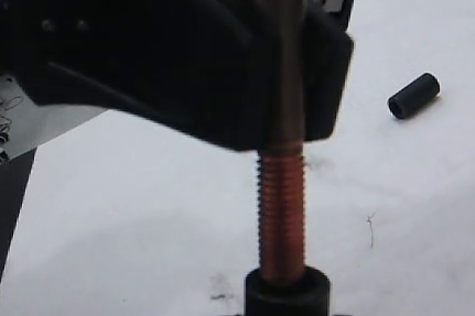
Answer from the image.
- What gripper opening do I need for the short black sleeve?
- About 0.8 inches.
